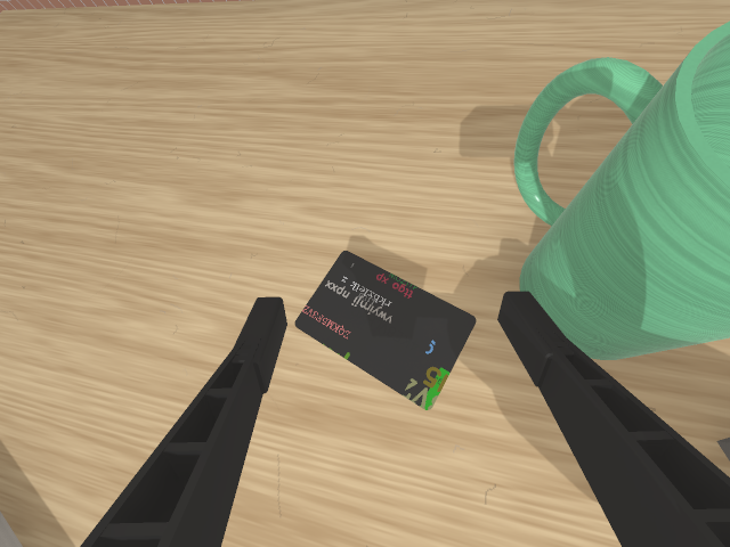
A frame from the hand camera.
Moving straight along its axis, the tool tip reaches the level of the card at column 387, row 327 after 39 millimetres.
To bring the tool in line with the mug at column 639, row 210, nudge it right.
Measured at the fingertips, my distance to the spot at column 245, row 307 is 109 millimetres.
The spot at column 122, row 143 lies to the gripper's left.
